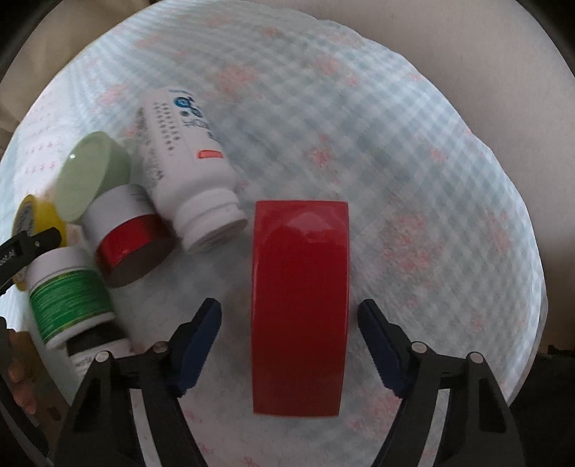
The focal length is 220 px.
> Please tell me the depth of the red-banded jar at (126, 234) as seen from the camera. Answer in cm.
7.7 cm
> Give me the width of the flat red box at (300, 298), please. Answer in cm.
3.9 cm
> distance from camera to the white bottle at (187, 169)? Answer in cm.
8.5 cm
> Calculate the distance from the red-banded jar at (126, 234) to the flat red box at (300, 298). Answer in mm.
80 mm
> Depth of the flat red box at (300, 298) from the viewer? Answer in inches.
3.3 in
